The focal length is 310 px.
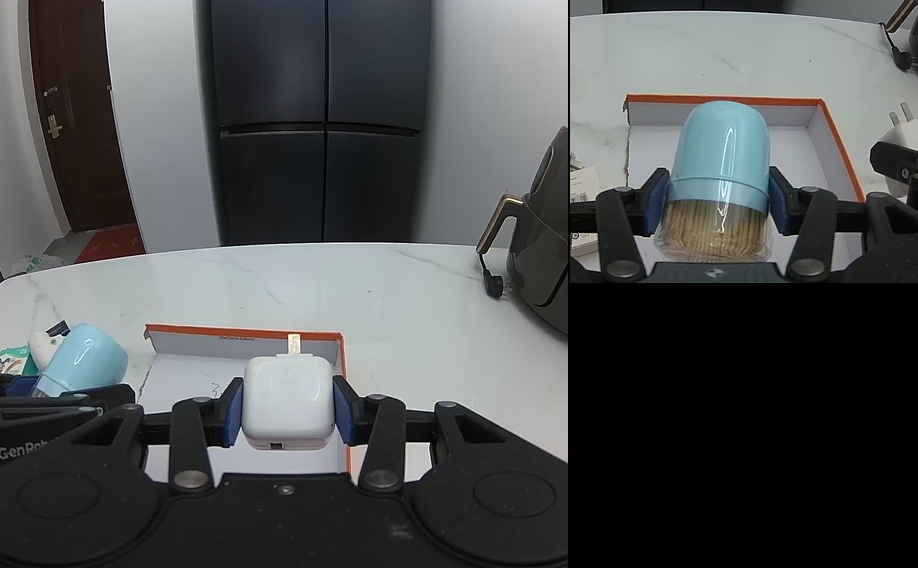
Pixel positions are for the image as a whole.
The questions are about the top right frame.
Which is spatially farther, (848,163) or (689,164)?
(848,163)

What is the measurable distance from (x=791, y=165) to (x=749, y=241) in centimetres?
25.2

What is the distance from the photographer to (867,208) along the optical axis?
0.319 feet

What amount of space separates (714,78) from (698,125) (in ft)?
0.99

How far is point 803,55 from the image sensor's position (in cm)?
51.0

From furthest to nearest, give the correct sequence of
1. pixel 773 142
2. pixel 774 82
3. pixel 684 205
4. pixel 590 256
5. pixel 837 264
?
pixel 774 82 > pixel 773 142 > pixel 837 264 > pixel 590 256 > pixel 684 205

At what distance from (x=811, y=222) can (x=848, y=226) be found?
0.02m

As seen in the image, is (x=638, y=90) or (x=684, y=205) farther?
(x=638, y=90)

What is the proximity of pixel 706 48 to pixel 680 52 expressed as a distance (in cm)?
4.3

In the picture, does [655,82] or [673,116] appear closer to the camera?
[673,116]

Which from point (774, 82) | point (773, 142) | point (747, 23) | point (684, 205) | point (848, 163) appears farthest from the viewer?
point (747, 23)

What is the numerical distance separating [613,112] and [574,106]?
0.174ft

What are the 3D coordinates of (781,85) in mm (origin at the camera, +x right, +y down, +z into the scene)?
(56, -81, 451)

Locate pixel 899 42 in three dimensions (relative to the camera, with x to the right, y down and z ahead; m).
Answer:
(0.347, -0.206, 0.607)

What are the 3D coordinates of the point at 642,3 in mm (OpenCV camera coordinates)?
(-439, -598, 1225)

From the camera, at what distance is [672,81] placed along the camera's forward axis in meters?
0.41

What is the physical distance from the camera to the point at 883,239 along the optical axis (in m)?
0.07

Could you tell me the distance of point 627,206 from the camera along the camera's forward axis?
0.342ft

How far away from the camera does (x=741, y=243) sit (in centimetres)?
11.4

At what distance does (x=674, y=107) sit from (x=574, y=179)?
0.433 feet

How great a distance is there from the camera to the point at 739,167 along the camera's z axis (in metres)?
0.12

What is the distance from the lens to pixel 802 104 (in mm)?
372

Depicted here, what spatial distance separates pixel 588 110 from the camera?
0.34 m
